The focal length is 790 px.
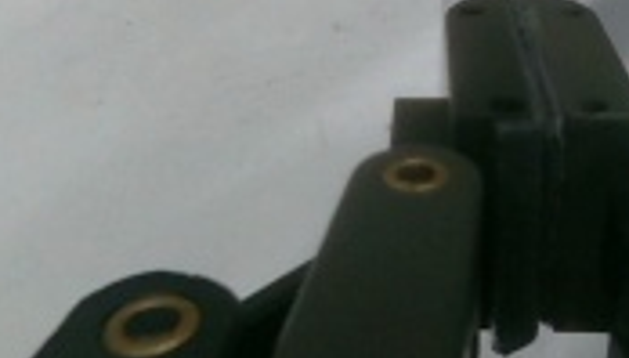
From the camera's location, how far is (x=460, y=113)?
0.09m

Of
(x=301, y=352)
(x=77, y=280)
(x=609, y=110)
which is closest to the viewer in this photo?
(x=301, y=352)

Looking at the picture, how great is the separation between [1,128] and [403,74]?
0.279 feet

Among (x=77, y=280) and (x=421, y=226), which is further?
(x=77, y=280)

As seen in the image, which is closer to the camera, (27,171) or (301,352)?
(301,352)

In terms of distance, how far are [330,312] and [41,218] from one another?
11.6 cm

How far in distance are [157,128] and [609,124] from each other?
0.11 m

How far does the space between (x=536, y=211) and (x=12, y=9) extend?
0.477 ft

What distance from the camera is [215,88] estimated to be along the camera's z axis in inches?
6.85

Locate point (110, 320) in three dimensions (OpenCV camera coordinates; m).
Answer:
(-0.016, 0.012, 0.070)

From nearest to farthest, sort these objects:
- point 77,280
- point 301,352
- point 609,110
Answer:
point 301,352 < point 609,110 < point 77,280

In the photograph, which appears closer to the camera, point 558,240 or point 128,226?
point 558,240

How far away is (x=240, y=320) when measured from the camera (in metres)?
0.07

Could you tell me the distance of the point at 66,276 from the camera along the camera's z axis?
0.16m

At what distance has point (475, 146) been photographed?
3.47 inches

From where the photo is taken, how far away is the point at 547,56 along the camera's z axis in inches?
3.80

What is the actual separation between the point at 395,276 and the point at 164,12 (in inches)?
5.20

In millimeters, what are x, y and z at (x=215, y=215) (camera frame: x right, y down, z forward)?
(-19, 7, 162)

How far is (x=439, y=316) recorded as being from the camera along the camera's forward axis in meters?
0.06

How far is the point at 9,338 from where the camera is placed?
0.16 m

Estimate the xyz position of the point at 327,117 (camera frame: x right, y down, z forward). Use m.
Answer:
(0.003, -0.013, 0.168)

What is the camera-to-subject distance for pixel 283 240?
158 millimetres

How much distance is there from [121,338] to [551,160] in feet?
0.16
